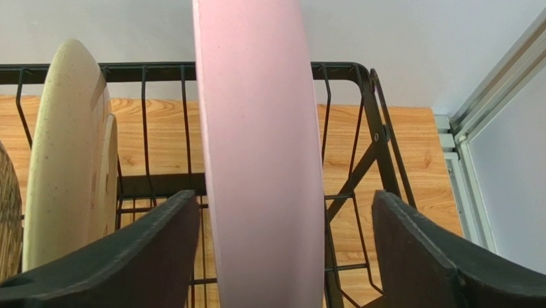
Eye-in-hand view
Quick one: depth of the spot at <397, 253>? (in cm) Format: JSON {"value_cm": 11.4}
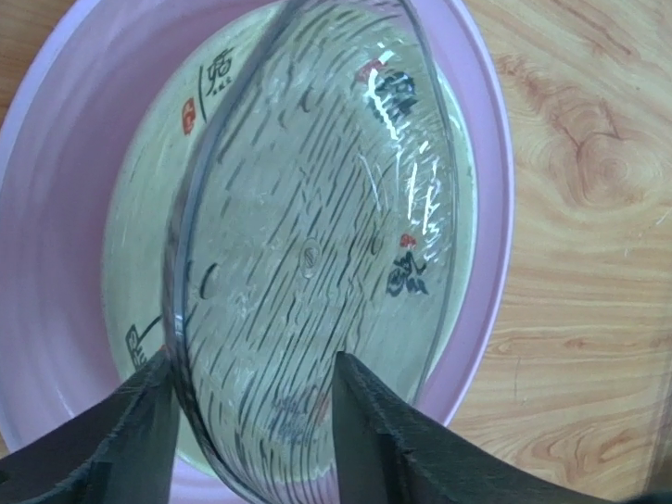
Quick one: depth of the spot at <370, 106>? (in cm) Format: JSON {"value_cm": 16.7}
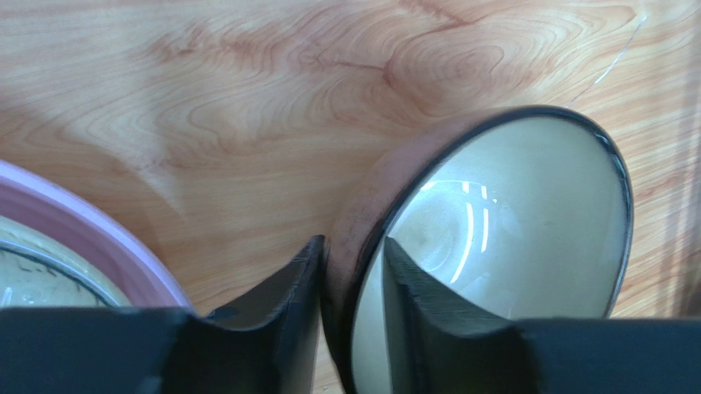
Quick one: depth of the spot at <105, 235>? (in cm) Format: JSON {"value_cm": 10.8}
